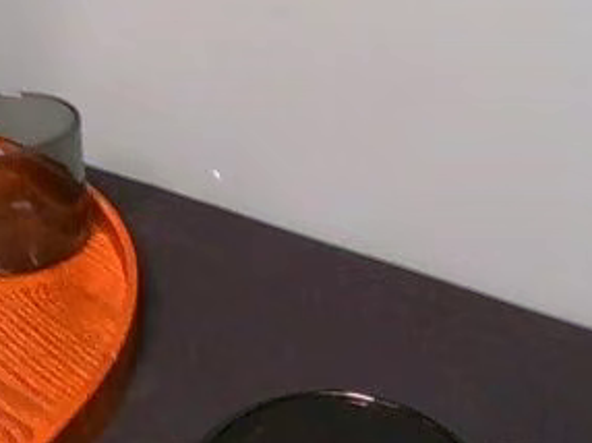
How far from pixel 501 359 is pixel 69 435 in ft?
0.560

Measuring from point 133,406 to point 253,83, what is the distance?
175 mm

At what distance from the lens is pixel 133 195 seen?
1.441 ft

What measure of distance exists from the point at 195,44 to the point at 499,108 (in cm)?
15.6

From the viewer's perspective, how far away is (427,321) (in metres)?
0.348

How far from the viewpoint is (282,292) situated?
1.187ft

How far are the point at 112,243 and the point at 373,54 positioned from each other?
14.6 cm

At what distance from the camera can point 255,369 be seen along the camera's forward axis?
1.030 feet

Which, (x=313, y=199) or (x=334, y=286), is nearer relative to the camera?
(x=334, y=286)

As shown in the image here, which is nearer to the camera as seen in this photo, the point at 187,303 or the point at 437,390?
the point at 437,390

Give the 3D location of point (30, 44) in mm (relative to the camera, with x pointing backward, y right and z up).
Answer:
(-463, -150, 100)

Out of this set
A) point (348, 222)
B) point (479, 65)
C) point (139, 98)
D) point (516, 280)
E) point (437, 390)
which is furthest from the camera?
point (139, 98)

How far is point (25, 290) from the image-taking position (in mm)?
344

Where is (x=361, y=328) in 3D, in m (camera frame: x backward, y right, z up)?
(-0.342, 0.027, -0.045)

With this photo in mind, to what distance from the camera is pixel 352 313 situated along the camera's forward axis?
0.351m

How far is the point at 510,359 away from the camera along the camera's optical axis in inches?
12.93

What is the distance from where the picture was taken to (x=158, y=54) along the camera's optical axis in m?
0.421

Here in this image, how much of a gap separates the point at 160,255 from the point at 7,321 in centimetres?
8.3

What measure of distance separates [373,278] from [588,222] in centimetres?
9.8

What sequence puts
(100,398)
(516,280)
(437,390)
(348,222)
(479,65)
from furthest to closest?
1. (348,222)
2. (516,280)
3. (479,65)
4. (437,390)
5. (100,398)

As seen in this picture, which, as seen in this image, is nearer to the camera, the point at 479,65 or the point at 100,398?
the point at 100,398

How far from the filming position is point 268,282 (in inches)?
14.56

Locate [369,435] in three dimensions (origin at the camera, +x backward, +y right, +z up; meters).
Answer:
(-0.192, 0.017, -0.051)
